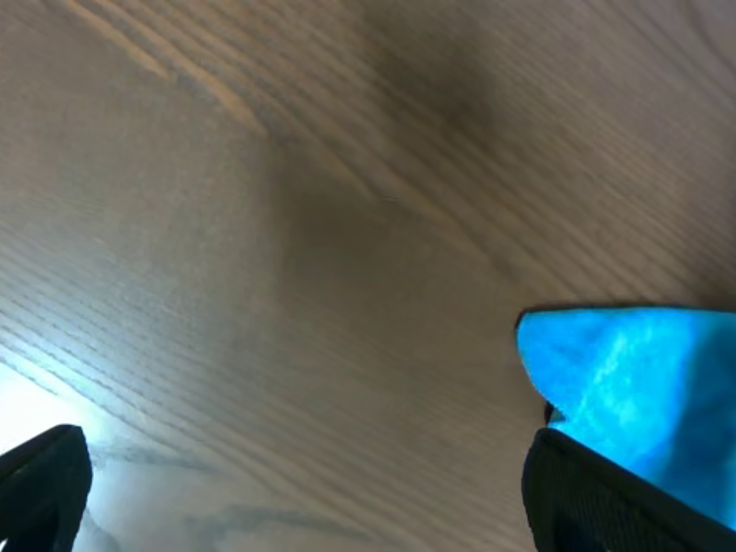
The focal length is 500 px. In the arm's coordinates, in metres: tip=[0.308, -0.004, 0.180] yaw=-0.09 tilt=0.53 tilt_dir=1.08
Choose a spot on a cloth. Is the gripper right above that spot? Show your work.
Cloth: at (661, 381)
Spot straight below the gripper: (225, 344)
Gap right in the picture ≈ 0.297 m
Gap up in the picture ≈ -0.027 m
Picture right, in the arm's axes = (cos(yaw), sin(yaw)) = (cos(-0.09), sin(-0.09)) = (0.996, -0.090)
Picture up, in the arm's axes = (-sin(yaw), cos(yaw)) = (0.090, 0.996)
Move = gap right × picture right + gap up × picture up = 0.297 × (0.996, -0.090) + (-0.027) × (0.090, 0.996) = (0.293, -0.054) m
New position = tip + move = (0.308, -0.004) + (0.293, -0.054) = (0.601, -0.058) m
Distance to move = √(0.293² + (-0.054)²) = 0.298 m
Lined up (within 0.02 m)? 0.298 ≥ 0.02, so no
